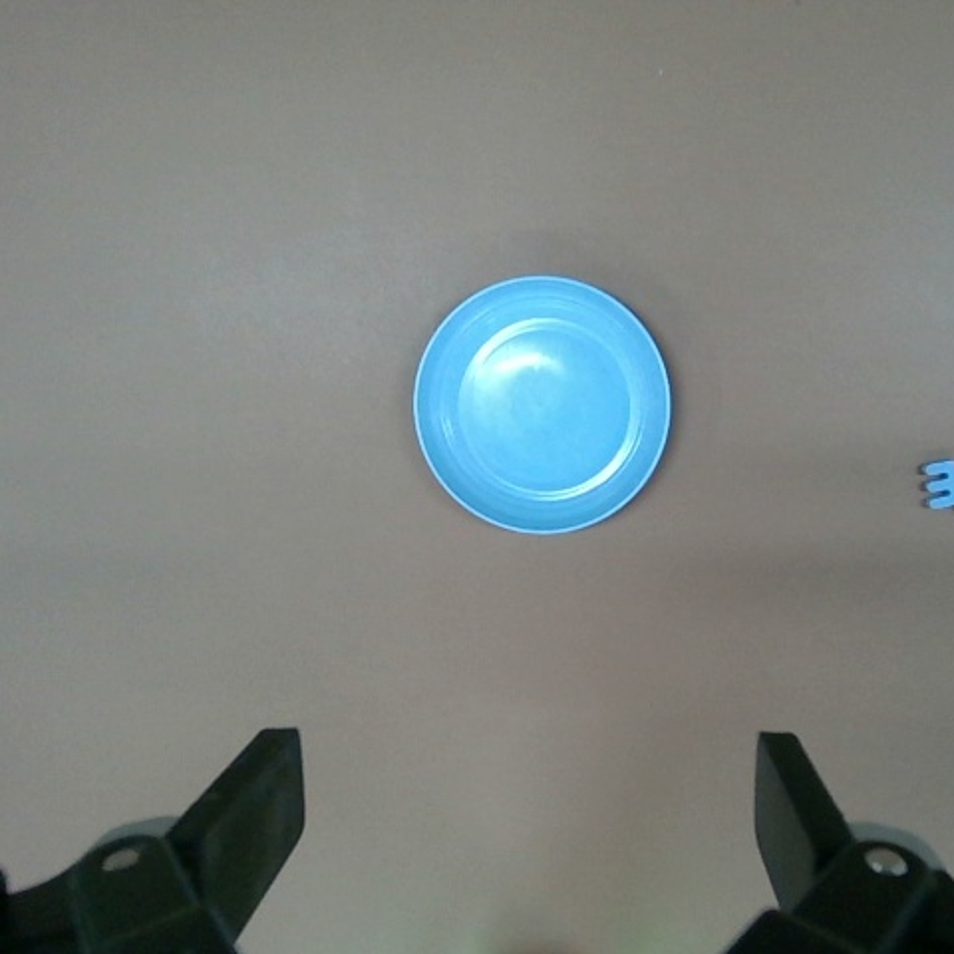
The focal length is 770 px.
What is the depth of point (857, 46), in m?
0.568
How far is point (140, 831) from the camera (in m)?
0.110
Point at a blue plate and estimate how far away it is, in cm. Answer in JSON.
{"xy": [545, 404], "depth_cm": 61.3}
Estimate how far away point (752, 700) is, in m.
0.652
